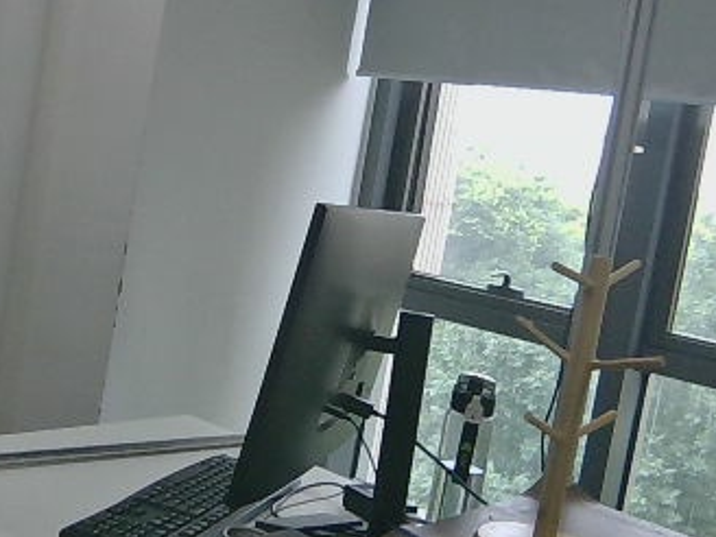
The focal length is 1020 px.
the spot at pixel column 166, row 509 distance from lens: 1317 millimeters.
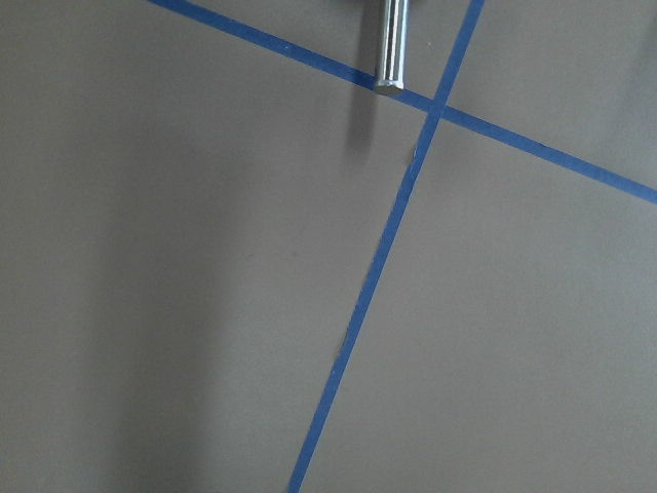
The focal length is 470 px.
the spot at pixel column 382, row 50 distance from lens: 294 millimeters.
